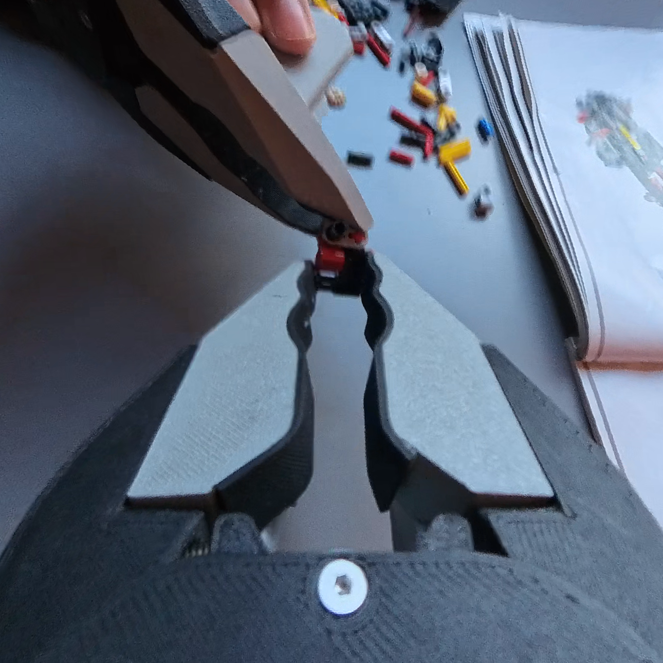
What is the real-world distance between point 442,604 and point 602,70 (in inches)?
14.62

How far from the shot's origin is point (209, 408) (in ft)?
0.263

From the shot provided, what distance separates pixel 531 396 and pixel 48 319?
0.652ft

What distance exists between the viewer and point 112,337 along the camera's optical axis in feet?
0.621

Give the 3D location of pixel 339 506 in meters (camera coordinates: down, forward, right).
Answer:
(0.071, 0.176, 0.004)

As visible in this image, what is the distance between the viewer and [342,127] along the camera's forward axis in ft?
0.808

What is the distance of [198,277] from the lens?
0.204 meters

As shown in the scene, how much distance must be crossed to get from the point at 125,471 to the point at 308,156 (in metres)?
0.094

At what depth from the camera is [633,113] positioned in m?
0.269

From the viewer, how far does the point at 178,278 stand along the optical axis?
7.96 inches

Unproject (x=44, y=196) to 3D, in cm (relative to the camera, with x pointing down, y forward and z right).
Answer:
(-6.9, 20.9, -14.6)

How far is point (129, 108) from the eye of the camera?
0.169 meters

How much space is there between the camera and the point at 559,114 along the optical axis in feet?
0.842

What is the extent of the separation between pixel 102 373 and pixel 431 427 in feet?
0.523

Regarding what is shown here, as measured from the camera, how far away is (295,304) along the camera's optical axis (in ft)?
0.354

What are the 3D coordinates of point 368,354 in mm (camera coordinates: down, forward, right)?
(10, 199, 18)

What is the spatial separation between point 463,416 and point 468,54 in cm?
30.5

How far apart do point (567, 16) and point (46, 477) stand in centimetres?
45.3
